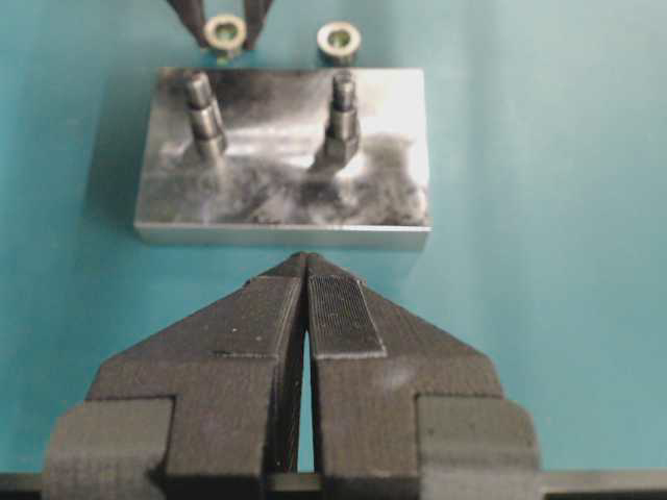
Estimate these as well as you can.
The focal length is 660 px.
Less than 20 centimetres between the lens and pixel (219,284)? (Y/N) N
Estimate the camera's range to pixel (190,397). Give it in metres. 0.077
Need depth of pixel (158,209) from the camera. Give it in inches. 13.1
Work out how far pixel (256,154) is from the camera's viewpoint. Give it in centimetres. 34.4
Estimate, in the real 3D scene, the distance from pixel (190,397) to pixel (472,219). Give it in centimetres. 29.3
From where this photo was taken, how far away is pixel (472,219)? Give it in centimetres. 35.3
